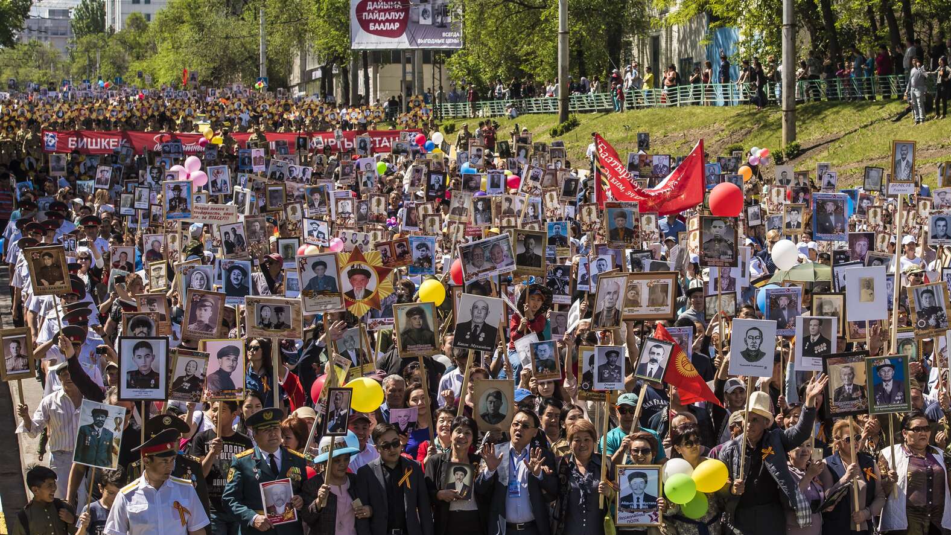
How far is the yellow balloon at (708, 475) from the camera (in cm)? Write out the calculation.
Opposite edges: (691, 475), (728, 475)
Physical size ≈ 21.7 cm
Size in pixels = 728 - 691 = 37 px
Focal length ≈ 1520 px
Distance from the camera = focal length × physical size / size in pixels = 1520 × 21.7 / 37 = 891.5 cm
